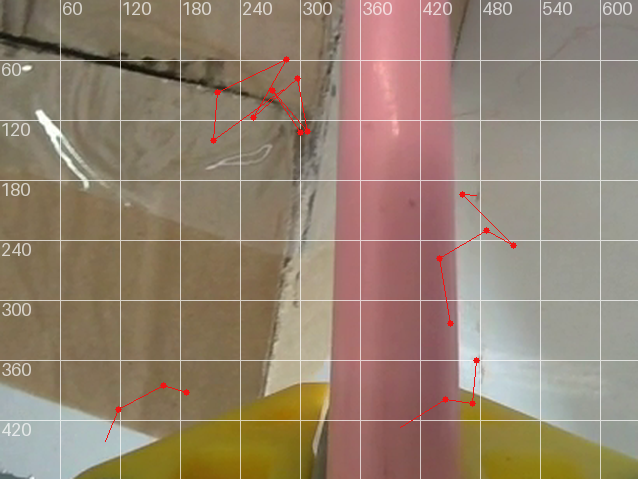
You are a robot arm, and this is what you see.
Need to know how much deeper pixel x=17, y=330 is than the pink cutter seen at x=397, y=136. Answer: Pixel x=17, y=330 sits 2.5 inches further back.
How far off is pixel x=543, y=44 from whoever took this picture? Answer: That's 9.0 inches.
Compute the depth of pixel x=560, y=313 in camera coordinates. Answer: About 9.9 inches.
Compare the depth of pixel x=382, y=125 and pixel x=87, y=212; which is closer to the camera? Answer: Looks like pixel x=382, y=125.
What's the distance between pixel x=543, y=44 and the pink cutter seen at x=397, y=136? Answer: Roughly 7.7 inches in a straight line.
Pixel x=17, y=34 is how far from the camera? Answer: I'd say 4.4 inches.
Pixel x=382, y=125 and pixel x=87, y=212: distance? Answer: Straight line: 2.8 inches.
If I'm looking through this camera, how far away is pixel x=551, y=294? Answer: Around 9.9 inches.
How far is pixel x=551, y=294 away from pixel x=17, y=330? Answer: It comes to 7.9 inches.
